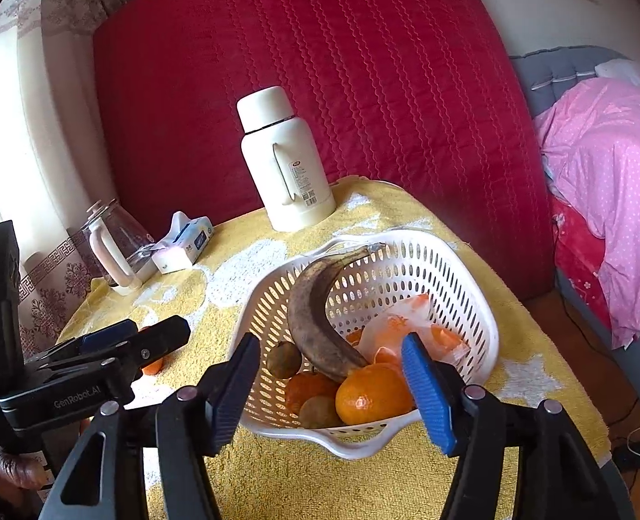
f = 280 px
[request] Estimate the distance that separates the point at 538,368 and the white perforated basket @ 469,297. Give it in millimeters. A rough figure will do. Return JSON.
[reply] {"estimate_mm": 93}
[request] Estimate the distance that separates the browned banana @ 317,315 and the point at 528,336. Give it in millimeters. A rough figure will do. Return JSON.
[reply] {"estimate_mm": 179}
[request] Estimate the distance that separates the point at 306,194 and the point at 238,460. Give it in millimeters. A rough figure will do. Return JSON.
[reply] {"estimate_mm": 391}
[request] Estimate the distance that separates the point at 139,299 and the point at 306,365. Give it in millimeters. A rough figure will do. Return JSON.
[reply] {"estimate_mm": 434}
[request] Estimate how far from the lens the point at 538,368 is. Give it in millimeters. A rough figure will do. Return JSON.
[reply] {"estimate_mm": 154}
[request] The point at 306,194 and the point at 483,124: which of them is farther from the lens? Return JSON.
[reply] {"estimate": "point at 483,124"}
